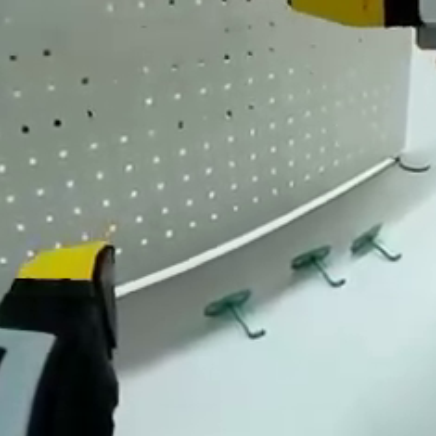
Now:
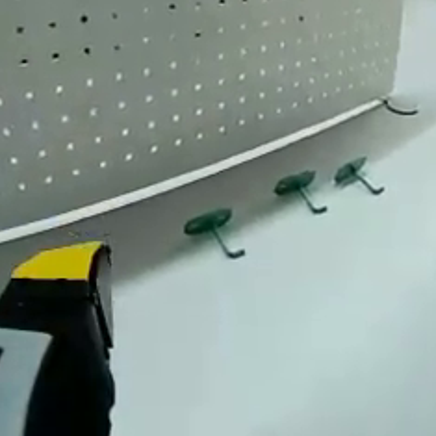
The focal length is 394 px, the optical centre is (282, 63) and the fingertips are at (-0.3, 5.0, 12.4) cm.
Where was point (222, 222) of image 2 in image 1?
[241, 302]
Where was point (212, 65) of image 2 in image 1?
[221, 147]
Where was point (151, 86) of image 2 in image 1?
[162, 174]
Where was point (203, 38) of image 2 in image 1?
[209, 120]
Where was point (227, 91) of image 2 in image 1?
[238, 171]
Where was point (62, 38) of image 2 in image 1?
[69, 134]
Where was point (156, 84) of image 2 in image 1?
[167, 171]
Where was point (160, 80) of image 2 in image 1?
[171, 167]
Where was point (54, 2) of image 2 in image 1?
[57, 99]
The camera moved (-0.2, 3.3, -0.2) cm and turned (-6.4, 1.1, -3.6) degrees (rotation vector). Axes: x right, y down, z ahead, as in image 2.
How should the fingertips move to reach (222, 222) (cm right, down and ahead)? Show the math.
Same point in image 1: (241, 302)
Lens distortion: too large to triangulate
Depth: about 32.3 cm
Right of the camera: about -5.3 cm
Down from the camera: about 14.0 cm
From the fingertips = (right, down, depth) - fingertips = (-5.3, 14.0, 32.3) - (-0.3, 5.0, 12.4) = (-5.0, 9.0, 19.9) cm
Between the fingers? no
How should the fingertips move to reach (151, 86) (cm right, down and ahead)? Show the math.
Same point in image 1: (162, 174)
Lens distortion: too large to triangulate
Depth: about 32.8 cm
Right of the camera: about -11.4 cm
Down from the camera: about 2.0 cm
From the fingertips = (right, down, depth) - fingertips = (-11.4, 2.0, 32.8) - (-0.3, 5.0, 12.4) = (-11.1, -3.0, 20.4) cm
Between the fingers? no
